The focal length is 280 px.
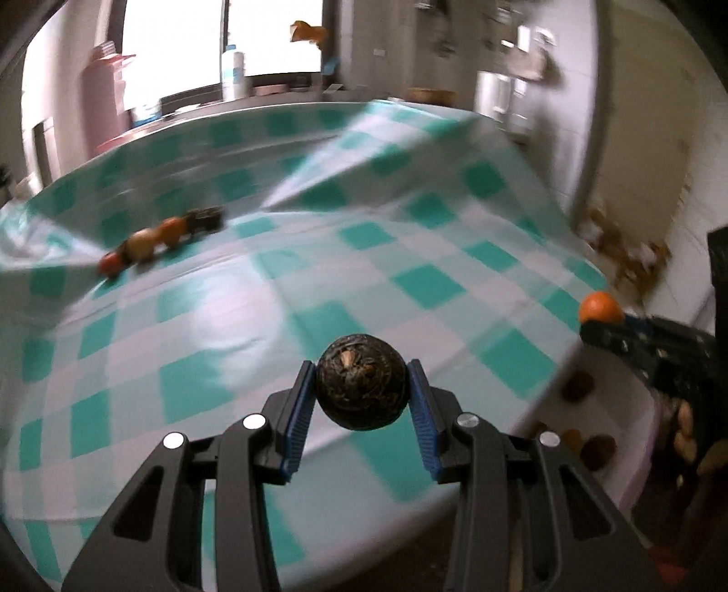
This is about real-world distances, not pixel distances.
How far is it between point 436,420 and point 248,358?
0.524 ft

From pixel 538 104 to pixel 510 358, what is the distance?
1.301 metres

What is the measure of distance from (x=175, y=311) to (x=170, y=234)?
0.146 metres

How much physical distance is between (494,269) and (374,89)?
1.119 metres

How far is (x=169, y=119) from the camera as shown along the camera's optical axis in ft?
2.123

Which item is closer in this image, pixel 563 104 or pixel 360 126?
pixel 360 126

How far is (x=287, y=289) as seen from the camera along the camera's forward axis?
10.04 inches

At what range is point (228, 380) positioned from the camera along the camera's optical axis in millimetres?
178

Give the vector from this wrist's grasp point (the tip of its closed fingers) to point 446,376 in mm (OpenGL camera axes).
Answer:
(60, -19, -56)

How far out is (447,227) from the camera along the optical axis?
35.5cm

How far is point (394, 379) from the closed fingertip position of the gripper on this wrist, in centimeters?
3.2

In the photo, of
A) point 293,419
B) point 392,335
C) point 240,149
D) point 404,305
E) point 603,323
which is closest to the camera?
point 293,419

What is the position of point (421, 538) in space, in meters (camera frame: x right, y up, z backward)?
(0.031, -0.124, -0.105)

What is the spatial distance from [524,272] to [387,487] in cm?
27.2

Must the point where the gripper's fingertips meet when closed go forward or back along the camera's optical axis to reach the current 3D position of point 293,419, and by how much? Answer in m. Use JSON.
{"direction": "back", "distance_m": 0.053}

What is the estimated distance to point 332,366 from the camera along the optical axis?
0.341ft

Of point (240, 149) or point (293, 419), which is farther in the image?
point (240, 149)

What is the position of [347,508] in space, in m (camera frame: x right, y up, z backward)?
(-0.008, -0.111, -0.119)

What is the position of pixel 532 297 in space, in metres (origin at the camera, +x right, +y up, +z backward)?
(0.178, 0.002, -0.255)

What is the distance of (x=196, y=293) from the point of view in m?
0.250

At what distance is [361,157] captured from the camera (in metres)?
0.393

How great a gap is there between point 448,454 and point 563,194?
1359 millimetres

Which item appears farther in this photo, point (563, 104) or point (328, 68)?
point (328, 68)

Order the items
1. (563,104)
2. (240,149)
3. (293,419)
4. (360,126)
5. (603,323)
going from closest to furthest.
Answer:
(293,419) → (603,323) → (240,149) → (360,126) → (563,104)

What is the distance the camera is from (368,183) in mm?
384

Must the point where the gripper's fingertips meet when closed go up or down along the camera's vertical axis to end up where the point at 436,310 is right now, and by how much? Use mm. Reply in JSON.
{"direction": "up", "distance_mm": 26}

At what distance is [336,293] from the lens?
25.3cm
